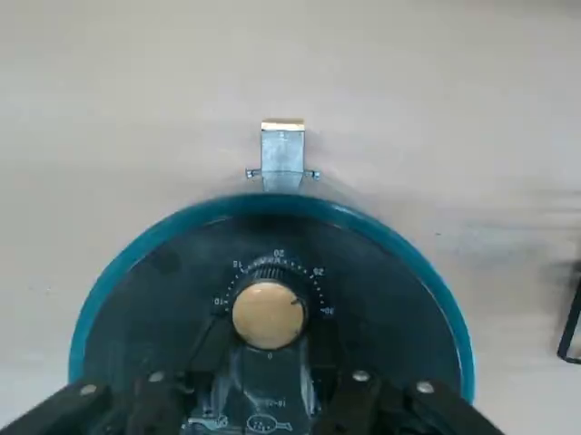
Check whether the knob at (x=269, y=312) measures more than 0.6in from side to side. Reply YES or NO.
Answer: YES.
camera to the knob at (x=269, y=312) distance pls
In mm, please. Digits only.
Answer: 149
